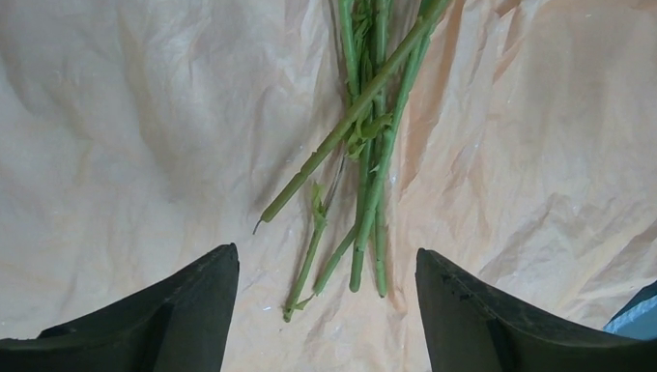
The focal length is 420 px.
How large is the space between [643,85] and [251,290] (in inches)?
11.37

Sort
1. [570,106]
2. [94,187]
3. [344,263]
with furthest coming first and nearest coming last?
[570,106], [344,263], [94,187]

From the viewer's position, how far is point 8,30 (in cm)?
15.0

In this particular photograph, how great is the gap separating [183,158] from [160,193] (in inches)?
0.76

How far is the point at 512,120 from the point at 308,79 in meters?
0.140

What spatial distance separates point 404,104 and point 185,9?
104 mm

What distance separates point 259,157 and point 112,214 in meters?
0.071

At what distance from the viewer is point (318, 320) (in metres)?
0.258

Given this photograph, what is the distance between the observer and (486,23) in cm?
21.5

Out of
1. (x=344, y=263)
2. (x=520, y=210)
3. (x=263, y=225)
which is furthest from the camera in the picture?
(x=520, y=210)

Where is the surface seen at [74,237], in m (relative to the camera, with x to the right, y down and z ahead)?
(-0.112, 0.023, 0.183)

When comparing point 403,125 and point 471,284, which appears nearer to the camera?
point 471,284

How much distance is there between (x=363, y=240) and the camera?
0.226 m

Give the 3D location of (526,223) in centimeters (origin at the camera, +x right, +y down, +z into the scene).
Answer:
(14.8, 2.8, 30.9)

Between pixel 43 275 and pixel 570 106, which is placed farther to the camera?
pixel 570 106

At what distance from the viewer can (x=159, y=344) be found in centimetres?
8.0

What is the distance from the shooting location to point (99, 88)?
0.167 meters

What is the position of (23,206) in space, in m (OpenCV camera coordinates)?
(-0.125, 0.008, 0.170)

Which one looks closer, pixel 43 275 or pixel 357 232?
pixel 43 275

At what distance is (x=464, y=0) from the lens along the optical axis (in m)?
0.207

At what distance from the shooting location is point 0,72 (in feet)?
0.501

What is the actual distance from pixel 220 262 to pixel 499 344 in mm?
81

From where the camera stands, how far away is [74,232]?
0.183m
